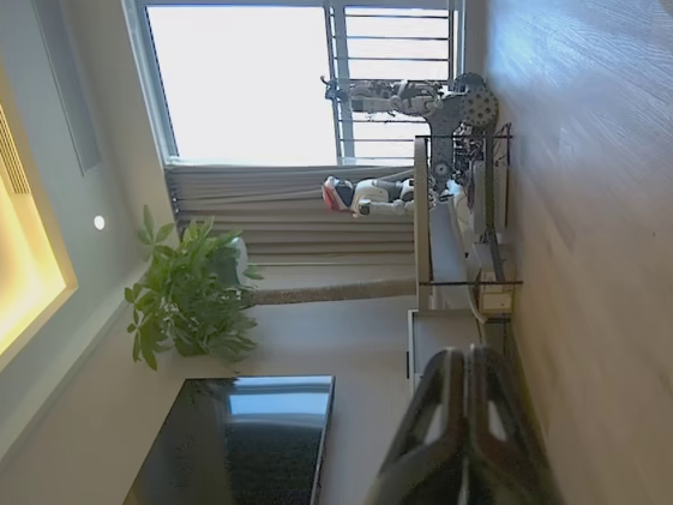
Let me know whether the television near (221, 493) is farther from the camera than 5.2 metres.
nope
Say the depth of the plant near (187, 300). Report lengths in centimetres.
~360.2 centimetres
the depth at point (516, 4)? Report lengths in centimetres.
~243.0 centimetres
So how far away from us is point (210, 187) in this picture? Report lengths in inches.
~160.5 inches
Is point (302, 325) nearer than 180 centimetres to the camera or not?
nope
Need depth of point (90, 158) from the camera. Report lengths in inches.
~161.3 inches
